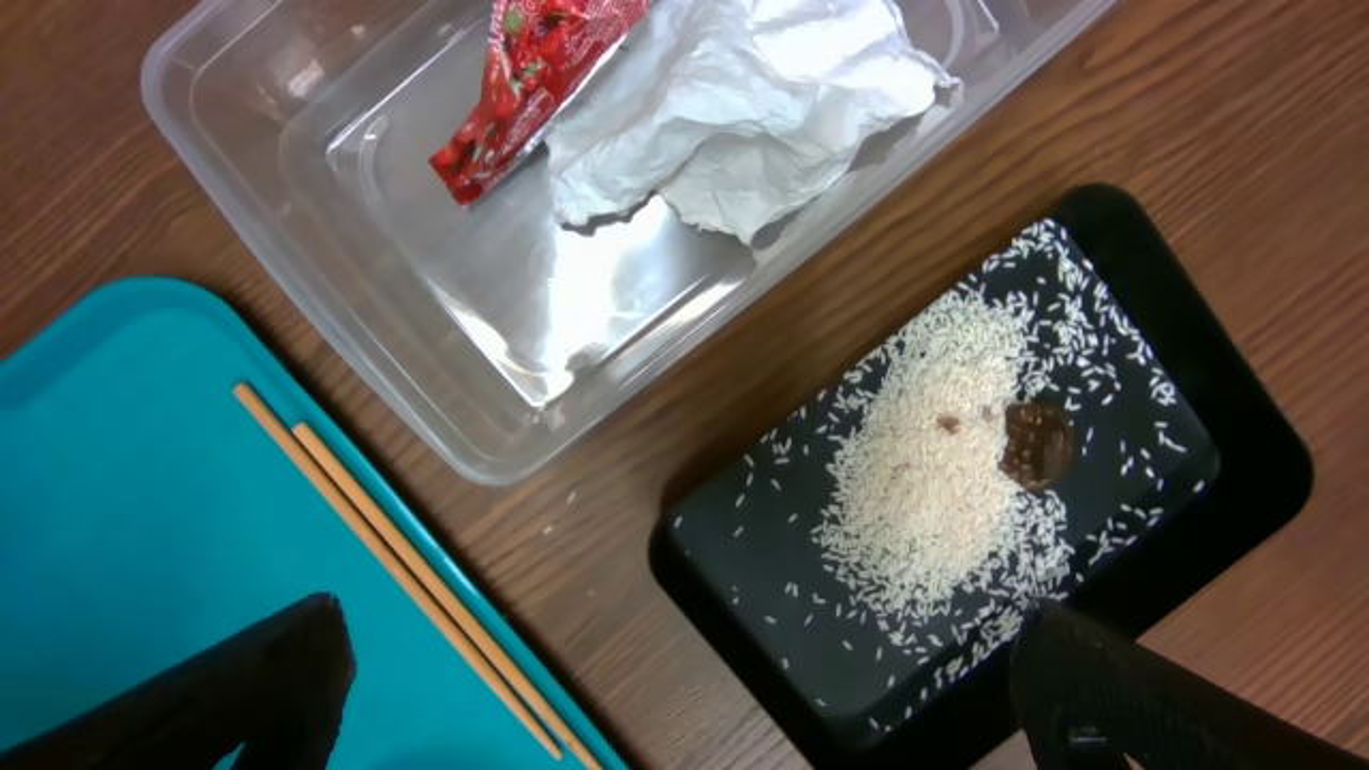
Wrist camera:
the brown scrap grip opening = 3.3 cm.
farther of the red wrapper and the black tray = The black tray.
